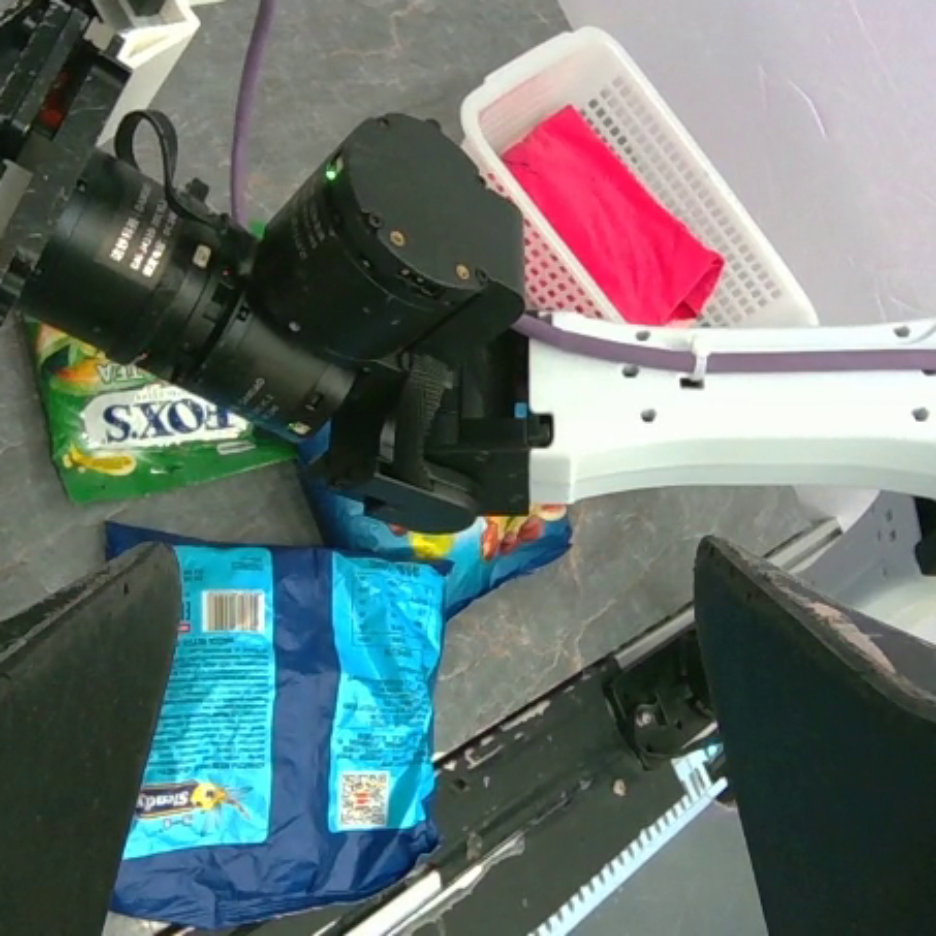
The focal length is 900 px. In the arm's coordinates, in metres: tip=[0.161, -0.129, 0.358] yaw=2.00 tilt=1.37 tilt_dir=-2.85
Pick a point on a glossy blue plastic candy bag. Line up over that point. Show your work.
Glossy blue plastic candy bag: at (279, 817)
Going straight down, the gripper lands at: (11, 758)
Error right in the picture ~ 0.123 m
Error up in the picture ~ -0.023 m
Picture right, in the arm's axes = (cos(yaw), sin(yaw)) = (cos(2.00), sin(2.00)) = (-0.416, 0.909)
Picture up, in the arm's axes = (-sin(yaw), cos(yaw)) = (-0.909, -0.416)
Move = error right * picture right + error up * picture up = 0.123 * (-0.416, 0.909) + (-0.023) * (-0.909, -0.416) = (-0.030, 0.121) m
Target = tip + move = (0.161, -0.129) + (-0.030, 0.121) = (0.131, -0.008) m
Distance to move = sqrt((-0.030)**2 + 0.121**2) = 0.125 m
Lined up to begin with (within 0.02 m)? 0.125 >= 0.02, so no
